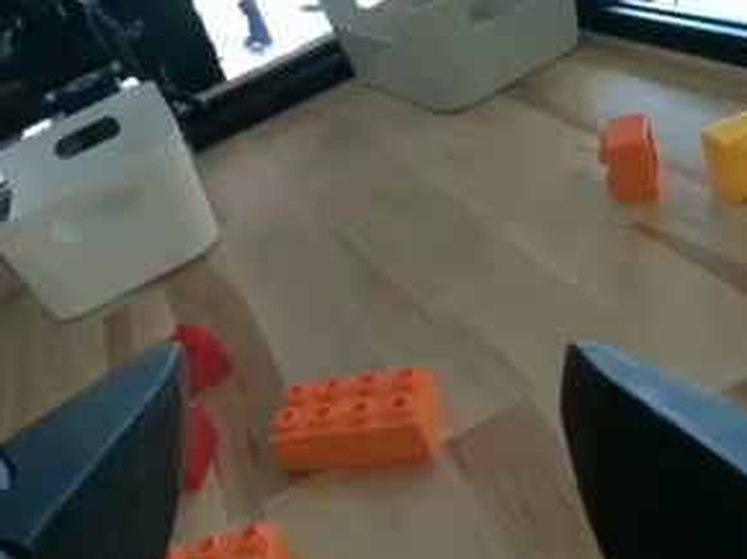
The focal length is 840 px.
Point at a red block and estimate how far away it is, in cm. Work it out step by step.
Location: (204, 351)
Opposite edges: (195, 326), (213, 388)
Span in the image = √((213 − 195)² + (388 − 326)²) = 65 px
Physical span ≈ 3.2 cm
Depth = focal length × physical span / span in the image = 840 × 3.2 / 65 = 41.4 cm
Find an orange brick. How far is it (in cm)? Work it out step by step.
Location: (629, 155)
Opposite edges: (621, 116), (637, 200)
Span in the image = √((637 − 621)² + (200 − 116)²) = 86 px
Physical span ≈ 4.3 cm
Depth = focal length × physical span / span in the image = 840 × 4.3 / 86 = 42.0 cm
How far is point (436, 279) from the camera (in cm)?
42.0
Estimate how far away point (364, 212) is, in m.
0.517
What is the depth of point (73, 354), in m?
0.505
